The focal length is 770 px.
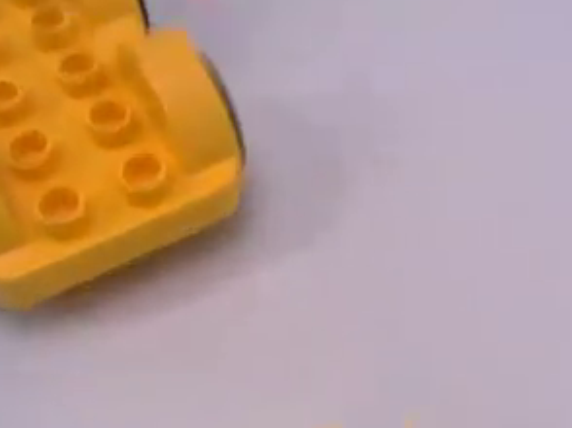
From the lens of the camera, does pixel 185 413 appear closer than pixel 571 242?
Yes

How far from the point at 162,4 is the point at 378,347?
4.46 inches

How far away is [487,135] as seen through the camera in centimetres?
18.3

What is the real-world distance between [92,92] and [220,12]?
0.063 m

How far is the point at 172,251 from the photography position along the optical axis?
0.535 ft

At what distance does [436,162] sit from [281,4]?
65 mm

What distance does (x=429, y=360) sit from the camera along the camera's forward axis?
0.484ft

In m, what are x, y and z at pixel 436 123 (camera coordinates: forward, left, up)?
(0.186, -0.036, 0.021)

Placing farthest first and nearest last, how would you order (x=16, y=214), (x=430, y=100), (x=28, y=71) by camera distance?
1. (x=430, y=100)
2. (x=28, y=71)
3. (x=16, y=214)

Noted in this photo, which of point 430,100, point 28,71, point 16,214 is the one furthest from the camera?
point 430,100

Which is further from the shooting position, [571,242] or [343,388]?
[571,242]

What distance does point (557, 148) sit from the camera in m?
0.181

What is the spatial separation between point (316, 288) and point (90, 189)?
4.8 centimetres

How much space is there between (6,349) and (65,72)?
0.184 ft

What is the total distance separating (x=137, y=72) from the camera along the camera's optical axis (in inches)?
5.99

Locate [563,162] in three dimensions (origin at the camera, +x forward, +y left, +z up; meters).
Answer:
(0.178, -0.065, 0.012)

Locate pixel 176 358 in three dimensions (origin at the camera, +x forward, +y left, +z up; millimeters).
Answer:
(148, 21, -28)

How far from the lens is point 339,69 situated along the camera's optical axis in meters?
0.196

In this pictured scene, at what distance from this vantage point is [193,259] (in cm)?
16.2

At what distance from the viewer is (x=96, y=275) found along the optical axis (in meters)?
0.145

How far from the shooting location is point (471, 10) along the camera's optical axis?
8.26 inches

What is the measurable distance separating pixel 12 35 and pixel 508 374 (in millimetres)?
123

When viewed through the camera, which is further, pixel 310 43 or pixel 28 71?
pixel 310 43
